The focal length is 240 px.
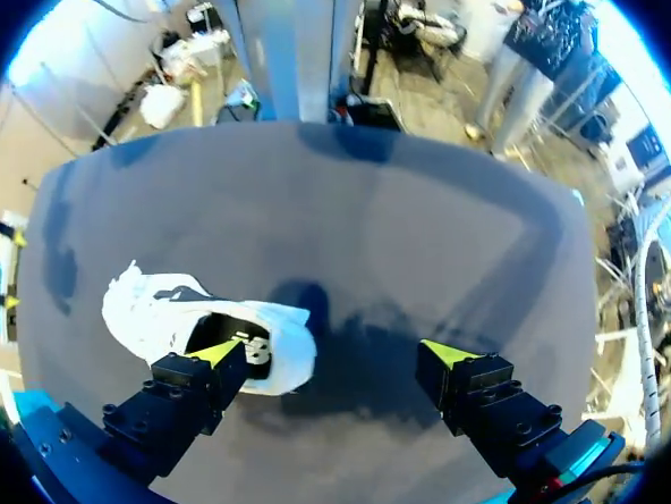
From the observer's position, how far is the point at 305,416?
232 millimetres

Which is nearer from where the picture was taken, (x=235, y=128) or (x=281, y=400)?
(x=281, y=400)

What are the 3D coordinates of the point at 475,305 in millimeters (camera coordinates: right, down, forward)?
(188, 72, 278)

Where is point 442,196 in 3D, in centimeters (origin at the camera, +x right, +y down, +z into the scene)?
(15.4, -7.9, 31.5)

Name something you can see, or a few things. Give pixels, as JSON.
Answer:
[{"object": "shoe", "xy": [178, 317]}]

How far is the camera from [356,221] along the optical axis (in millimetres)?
296

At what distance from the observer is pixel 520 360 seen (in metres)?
0.258

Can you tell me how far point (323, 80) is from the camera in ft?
1.831

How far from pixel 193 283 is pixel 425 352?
27.3 cm

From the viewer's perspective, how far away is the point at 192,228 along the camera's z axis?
0.282m

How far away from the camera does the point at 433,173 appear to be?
324mm

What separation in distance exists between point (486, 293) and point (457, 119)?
163.0 cm

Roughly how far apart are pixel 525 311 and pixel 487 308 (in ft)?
0.283

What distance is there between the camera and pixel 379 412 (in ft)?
0.779

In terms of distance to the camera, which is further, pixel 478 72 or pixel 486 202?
pixel 478 72

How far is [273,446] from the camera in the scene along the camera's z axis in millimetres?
217

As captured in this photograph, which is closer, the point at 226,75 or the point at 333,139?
the point at 333,139

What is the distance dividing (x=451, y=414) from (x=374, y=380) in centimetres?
21.0
